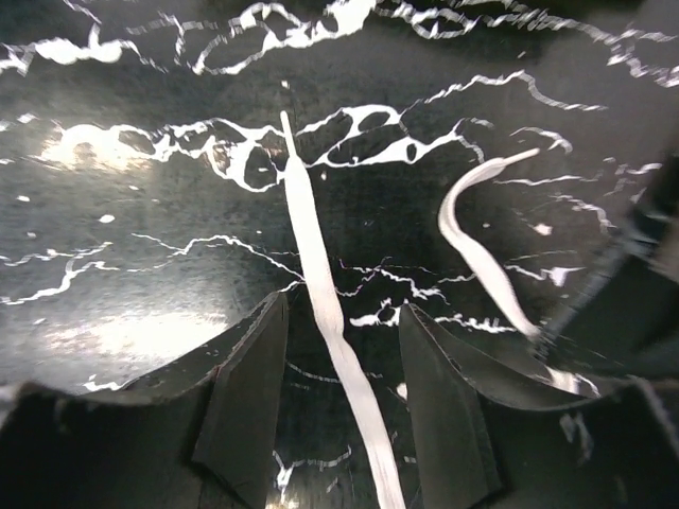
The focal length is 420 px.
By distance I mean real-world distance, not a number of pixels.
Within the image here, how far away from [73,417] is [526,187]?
0.18 metres

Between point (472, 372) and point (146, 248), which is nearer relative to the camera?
point (472, 372)

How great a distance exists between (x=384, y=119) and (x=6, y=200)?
14.6cm

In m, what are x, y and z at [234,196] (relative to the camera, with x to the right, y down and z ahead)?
(-0.042, -0.024, 0.161)

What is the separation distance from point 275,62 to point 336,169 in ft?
0.16

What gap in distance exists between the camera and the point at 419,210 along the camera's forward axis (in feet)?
0.56

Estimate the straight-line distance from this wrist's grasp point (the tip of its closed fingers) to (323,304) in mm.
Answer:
17

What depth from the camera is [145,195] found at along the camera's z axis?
15.7 centimetres

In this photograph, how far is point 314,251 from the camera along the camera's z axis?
0.16m

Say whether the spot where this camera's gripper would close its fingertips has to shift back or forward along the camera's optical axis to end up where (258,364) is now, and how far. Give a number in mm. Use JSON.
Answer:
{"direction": "back", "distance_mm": 40}

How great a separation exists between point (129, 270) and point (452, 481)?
0.13 m

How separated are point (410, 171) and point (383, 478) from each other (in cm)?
12.5

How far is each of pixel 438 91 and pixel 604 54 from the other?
0.261ft

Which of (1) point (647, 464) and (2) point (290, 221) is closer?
(1) point (647, 464)

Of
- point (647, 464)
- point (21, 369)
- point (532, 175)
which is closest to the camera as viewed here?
point (647, 464)

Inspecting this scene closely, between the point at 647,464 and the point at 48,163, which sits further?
the point at 48,163

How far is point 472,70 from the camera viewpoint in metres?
0.17

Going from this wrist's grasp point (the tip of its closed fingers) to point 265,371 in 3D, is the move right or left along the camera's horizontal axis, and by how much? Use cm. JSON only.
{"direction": "left", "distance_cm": 2.1}

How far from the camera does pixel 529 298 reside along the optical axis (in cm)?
17.5

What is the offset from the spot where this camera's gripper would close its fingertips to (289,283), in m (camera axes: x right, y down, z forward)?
(-0.020, -0.010, 0.014)

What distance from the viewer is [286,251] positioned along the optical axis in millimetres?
163

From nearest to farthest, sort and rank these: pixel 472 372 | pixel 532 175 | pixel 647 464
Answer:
1. pixel 647 464
2. pixel 472 372
3. pixel 532 175

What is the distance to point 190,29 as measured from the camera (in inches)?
6.29

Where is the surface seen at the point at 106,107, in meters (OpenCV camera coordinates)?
(-0.090, -0.057, 0.155)

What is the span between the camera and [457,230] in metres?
0.17

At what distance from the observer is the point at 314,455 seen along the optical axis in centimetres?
16.3

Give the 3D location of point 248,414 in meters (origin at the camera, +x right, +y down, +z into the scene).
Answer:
(-0.023, 0.037, 0.099)
